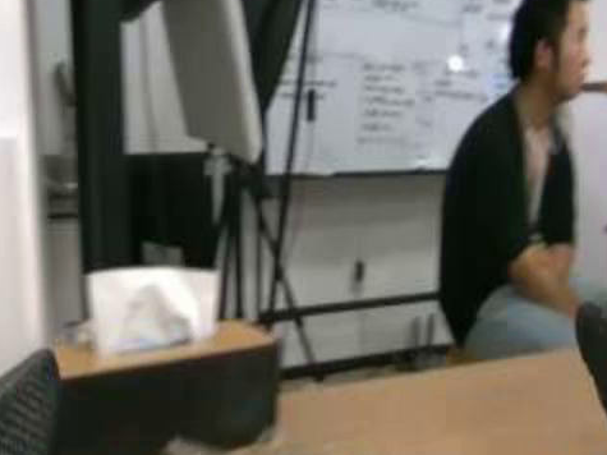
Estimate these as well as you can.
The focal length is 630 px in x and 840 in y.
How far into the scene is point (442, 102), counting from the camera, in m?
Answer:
About 2.859 m.
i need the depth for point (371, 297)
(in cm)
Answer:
About 308.8 cm.
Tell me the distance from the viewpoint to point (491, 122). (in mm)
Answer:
About 1983 mm.
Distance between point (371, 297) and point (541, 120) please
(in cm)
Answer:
About 128.9 cm.
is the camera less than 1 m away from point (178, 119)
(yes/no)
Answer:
No.
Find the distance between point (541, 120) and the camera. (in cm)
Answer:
About 196.7 cm.
